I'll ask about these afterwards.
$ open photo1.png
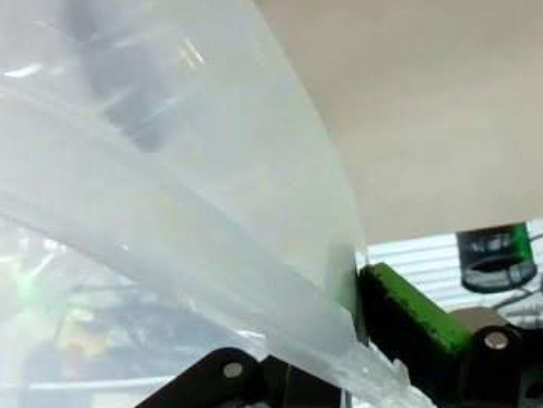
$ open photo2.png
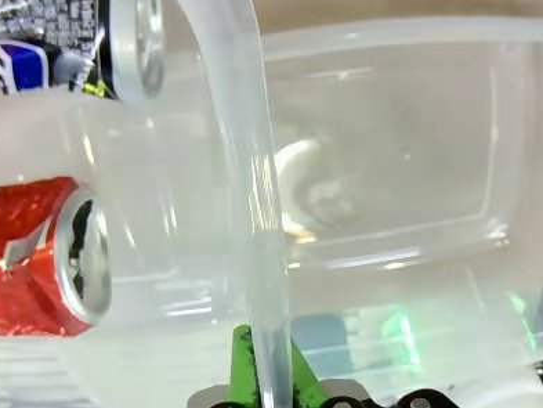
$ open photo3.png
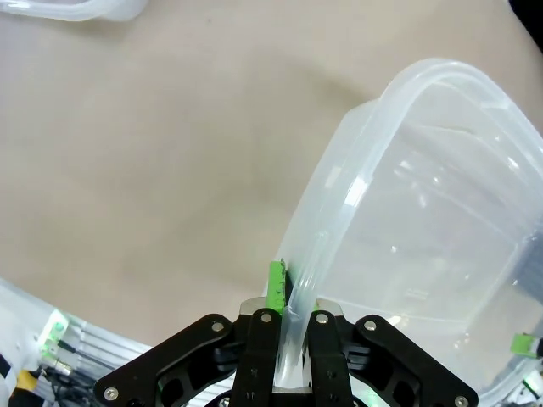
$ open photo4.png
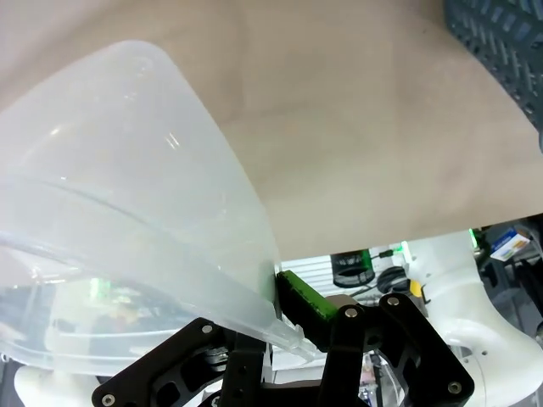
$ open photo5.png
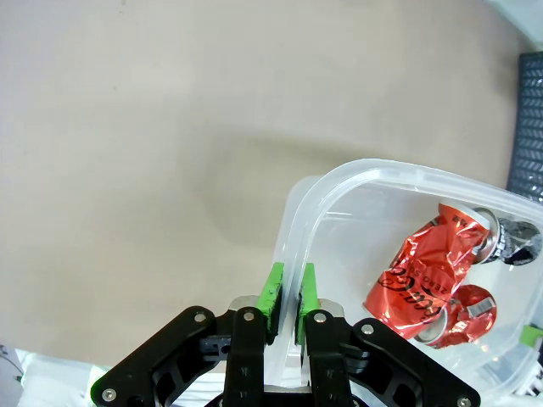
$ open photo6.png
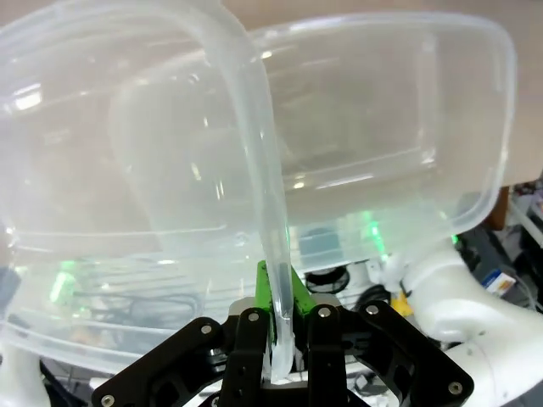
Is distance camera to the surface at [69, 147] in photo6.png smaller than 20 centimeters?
Nope

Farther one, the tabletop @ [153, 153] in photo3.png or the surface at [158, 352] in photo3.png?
tabletop @ [153, 153] in photo3.png

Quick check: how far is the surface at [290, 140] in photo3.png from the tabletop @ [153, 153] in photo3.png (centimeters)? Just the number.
12

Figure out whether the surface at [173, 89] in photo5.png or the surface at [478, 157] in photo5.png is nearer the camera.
surface at [173, 89] in photo5.png

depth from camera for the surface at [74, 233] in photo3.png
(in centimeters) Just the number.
26

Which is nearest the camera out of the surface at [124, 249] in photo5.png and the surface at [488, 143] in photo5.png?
surface at [124, 249] in photo5.png

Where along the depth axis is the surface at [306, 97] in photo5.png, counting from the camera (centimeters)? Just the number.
30

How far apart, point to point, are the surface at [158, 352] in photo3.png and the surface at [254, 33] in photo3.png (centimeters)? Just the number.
25

